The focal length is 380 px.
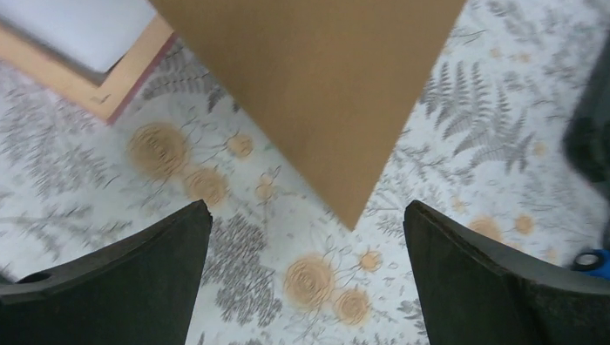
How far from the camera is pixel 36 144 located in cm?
23.8

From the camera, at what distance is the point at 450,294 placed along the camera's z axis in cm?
10.1

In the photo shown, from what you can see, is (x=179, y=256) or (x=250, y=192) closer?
(x=179, y=256)

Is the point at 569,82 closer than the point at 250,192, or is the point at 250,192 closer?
the point at 250,192

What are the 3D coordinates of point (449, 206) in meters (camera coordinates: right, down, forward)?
(0.130, 0.031, 0.339)

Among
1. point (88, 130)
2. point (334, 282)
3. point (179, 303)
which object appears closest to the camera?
point (179, 303)

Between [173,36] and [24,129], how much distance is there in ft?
0.37

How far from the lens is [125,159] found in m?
0.26

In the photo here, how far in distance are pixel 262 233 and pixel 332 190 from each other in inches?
2.54

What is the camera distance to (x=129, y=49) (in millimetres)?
261

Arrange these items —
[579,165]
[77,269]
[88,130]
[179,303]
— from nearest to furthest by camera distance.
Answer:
1. [77,269]
2. [179,303]
3. [88,130]
4. [579,165]

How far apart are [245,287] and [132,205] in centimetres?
9.8

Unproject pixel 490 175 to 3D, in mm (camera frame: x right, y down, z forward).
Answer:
(177, 3, 358)

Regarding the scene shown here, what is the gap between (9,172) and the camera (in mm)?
232

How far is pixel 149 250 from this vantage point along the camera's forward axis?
0.10m

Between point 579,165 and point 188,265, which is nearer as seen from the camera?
point 188,265

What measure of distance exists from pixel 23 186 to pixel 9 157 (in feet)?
0.07

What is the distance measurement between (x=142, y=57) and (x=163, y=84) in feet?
0.09

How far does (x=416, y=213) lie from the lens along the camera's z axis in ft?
0.43

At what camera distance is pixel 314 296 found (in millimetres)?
290

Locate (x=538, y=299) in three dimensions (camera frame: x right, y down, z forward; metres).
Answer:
(0.039, 0.021, 0.062)

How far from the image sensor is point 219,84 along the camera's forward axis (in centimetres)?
28.0

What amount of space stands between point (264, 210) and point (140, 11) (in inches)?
6.62
